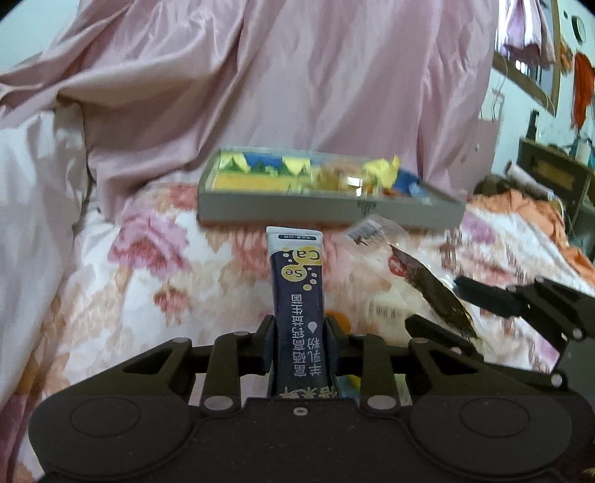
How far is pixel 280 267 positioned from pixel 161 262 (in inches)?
7.94

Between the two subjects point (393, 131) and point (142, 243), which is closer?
point (142, 243)

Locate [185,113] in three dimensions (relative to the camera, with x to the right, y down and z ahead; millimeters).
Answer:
(-183, -227, 372)

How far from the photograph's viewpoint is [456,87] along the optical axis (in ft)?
1.88

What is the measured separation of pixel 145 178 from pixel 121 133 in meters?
0.09

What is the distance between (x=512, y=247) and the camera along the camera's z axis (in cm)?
47.5

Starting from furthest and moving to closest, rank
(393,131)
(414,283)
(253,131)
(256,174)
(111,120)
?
(393,131) > (253,131) > (256,174) > (111,120) > (414,283)

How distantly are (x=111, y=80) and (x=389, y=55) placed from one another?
553 millimetres

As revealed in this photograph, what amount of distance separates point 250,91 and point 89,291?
47.5cm

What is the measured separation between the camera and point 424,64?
58.8cm

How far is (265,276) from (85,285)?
0.21 metres

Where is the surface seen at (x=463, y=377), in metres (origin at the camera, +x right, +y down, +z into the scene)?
(0.046, 0.034, 0.064)

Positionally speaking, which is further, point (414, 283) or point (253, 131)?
point (253, 131)

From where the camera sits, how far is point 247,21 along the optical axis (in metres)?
0.33

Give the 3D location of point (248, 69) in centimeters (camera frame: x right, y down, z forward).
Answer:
(-10.8, -38.9, 47.6)

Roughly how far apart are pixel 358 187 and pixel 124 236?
0.915 feet

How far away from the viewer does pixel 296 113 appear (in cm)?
52.7

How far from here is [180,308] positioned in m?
0.25

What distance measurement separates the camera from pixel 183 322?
237 mm

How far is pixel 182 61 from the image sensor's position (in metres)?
0.28

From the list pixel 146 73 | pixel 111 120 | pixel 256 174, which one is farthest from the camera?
pixel 256 174

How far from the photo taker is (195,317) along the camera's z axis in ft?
0.81

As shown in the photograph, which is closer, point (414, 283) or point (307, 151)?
point (414, 283)
